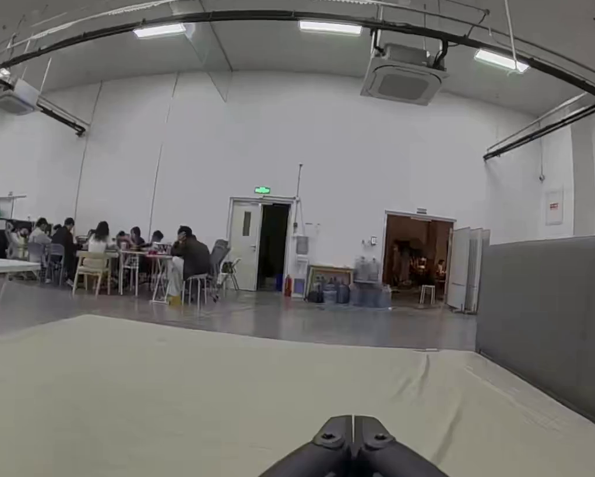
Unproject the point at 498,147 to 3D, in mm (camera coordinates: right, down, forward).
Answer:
(4565, -2251, 6578)

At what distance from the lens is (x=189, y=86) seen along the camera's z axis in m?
7.448

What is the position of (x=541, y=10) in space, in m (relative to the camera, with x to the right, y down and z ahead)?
(3.429, -3.640, 3.312)

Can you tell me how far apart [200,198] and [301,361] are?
21.873 ft

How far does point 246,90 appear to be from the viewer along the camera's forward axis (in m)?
7.332

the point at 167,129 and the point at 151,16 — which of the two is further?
the point at 167,129

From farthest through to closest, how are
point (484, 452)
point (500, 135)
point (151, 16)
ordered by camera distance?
point (500, 135), point (151, 16), point (484, 452)

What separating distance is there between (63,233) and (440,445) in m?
6.541

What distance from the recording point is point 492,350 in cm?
115.6

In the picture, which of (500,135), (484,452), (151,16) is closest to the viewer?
(484,452)

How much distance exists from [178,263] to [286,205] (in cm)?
305.9

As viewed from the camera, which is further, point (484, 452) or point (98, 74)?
point (98, 74)

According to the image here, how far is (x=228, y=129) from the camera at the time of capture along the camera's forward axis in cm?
731.8

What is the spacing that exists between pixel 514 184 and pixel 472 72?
280.3cm

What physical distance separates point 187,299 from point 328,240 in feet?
10.556

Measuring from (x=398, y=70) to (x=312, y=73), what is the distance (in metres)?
3.986

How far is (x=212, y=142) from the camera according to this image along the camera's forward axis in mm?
7330

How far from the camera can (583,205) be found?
4864mm

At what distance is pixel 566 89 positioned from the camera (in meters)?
4.841

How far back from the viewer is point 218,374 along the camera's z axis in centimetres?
96.1

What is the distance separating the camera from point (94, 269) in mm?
4793

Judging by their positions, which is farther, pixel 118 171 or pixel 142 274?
pixel 118 171

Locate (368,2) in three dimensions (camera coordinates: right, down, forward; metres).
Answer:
(0.746, -2.991, 3.451)
